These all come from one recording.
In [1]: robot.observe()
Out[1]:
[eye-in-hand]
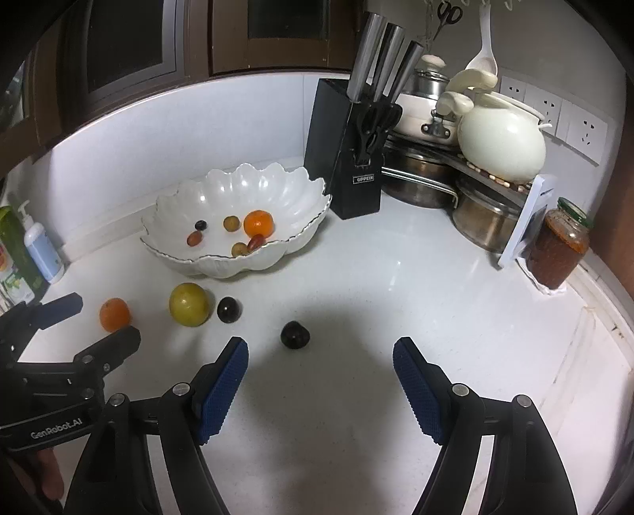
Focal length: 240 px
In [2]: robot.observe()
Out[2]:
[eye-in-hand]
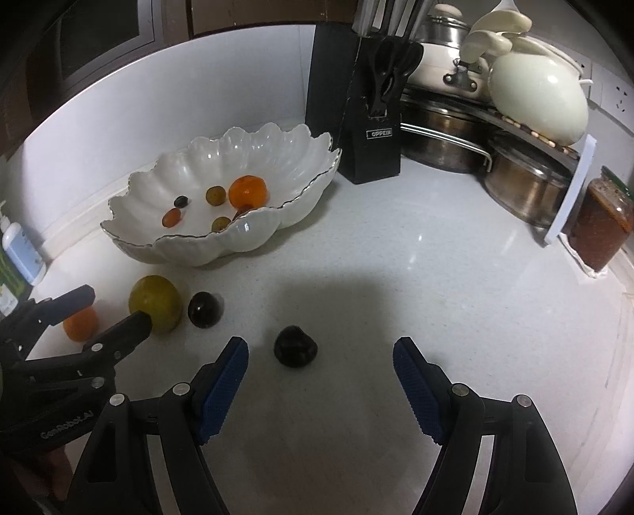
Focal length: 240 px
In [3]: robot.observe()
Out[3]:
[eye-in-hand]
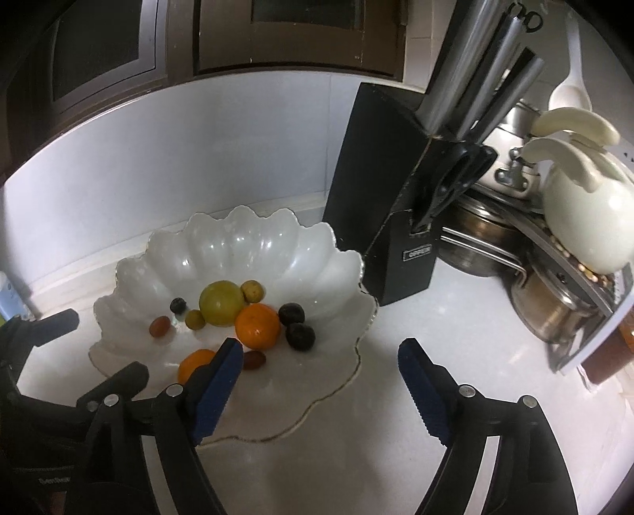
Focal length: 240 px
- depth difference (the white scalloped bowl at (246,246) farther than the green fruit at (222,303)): 8.6 cm.
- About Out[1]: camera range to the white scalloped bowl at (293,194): 40.4 cm.
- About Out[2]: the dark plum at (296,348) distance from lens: 14.6 cm.
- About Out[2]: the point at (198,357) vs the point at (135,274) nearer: The point at (198,357).
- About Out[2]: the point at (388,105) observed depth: 25.1 cm.
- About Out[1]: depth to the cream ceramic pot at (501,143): 23.2 cm.
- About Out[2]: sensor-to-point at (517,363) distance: 14.0 cm.
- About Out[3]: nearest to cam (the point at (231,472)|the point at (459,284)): The point at (231,472).
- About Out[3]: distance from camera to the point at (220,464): 14.6 cm.
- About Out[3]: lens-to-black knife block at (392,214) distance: 21.2 cm.
